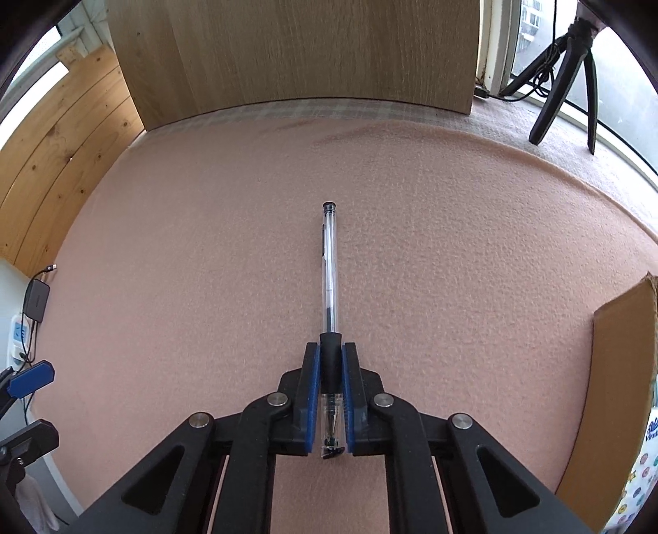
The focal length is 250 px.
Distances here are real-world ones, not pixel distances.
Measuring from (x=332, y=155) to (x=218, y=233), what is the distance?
110 mm

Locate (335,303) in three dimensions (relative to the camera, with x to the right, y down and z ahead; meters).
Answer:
(0.003, 0.010, 0.137)

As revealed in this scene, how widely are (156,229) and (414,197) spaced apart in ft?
0.738

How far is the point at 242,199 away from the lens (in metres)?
0.185

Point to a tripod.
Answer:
(564, 74)

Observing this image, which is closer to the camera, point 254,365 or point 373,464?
point 373,464

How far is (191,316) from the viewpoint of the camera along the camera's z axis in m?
0.152

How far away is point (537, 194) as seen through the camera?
0.478 ft

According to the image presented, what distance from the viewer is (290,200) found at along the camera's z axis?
0.175 meters

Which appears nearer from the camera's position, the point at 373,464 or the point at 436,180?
the point at 373,464

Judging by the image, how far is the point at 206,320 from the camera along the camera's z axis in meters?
0.149

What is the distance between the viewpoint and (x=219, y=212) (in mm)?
184

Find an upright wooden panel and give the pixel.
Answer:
(288, 54)

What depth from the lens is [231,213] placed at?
0.181 meters

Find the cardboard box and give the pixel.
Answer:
(617, 370)

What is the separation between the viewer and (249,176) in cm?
19.5

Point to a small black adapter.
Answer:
(37, 300)

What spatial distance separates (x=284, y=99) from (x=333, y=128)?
0.386 feet

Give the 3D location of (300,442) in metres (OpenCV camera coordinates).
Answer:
(-0.009, 0.046, 0.063)

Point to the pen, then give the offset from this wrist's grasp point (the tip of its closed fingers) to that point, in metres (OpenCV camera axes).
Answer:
(330, 288), offset (-0.001, -0.035, 0.010)

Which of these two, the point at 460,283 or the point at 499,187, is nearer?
the point at 460,283

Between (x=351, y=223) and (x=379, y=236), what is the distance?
2.1 centimetres
